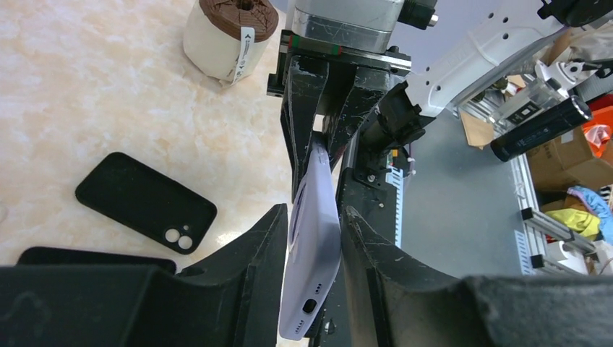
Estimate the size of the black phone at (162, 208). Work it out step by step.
Actual span ≈ 15.2 cm
Opposite edges: (91, 172), (206, 230)
Span in the image = √((206 − 91)² + (230 − 172)²) = 129 px
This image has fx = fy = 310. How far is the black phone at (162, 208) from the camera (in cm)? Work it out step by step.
Distance from the camera = focal length × actual span ÷ span in the image = 310 × 15.2 ÷ 129 = 36.5 cm
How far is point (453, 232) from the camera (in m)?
0.631
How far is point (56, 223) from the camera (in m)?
0.336
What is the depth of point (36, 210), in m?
0.333
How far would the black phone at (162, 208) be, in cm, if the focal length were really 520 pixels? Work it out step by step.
Distance from the camera = focal length × actual span ÷ span in the image = 520 × 15.2 ÷ 129 = 61.3 cm
